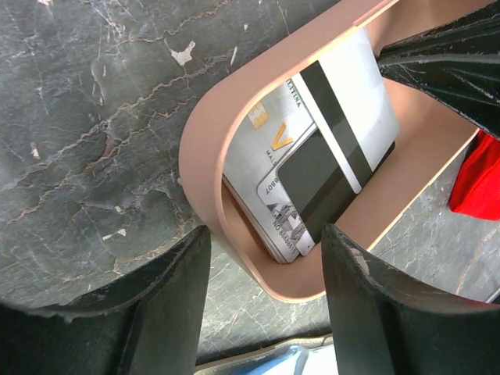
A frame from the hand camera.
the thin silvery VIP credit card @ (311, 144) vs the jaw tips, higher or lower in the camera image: higher
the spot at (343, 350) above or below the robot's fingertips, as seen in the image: below
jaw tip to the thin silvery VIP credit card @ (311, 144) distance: 5 cm
